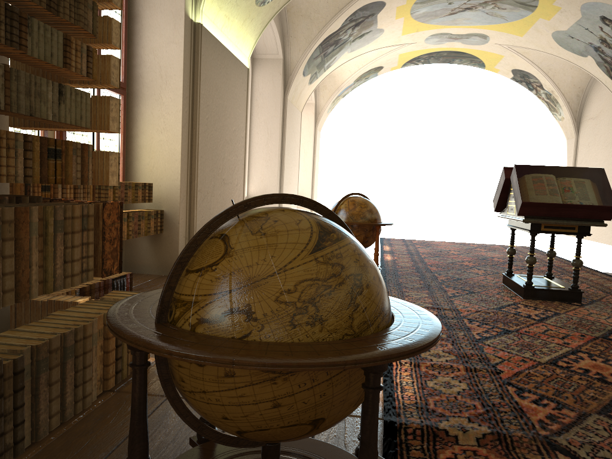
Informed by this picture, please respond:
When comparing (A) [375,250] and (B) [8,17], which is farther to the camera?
(A) [375,250]

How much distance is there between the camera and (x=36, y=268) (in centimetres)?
331

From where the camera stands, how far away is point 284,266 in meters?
1.74

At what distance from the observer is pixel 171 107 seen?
26.6 ft

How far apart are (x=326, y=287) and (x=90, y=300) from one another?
2735 millimetres

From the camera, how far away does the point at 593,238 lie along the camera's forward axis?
66.3 ft

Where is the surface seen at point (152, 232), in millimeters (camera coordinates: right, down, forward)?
(-2282, -118, 7887)

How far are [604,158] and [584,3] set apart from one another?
6.87 metres

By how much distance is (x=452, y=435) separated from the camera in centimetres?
316

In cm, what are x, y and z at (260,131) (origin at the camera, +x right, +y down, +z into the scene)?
(-137, -324, 1586)

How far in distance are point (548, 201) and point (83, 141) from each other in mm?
6352

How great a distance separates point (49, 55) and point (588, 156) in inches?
869

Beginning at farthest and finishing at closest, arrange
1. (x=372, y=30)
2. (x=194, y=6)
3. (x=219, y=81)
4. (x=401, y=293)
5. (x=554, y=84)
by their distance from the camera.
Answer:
(x=554, y=84), (x=372, y=30), (x=219, y=81), (x=194, y=6), (x=401, y=293)

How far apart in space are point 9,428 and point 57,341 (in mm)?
519

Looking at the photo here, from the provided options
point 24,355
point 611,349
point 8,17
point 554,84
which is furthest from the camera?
point 554,84

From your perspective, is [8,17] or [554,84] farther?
[554,84]

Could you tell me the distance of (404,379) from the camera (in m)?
4.12

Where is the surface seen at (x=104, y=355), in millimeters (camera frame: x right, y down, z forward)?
(-1358, 780, 3567)

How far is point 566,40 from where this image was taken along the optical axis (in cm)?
1751

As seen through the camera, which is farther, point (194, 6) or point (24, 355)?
point (194, 6)

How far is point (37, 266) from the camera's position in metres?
3.33

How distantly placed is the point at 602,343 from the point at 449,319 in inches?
61.8

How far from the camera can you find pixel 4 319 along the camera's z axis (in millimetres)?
4440
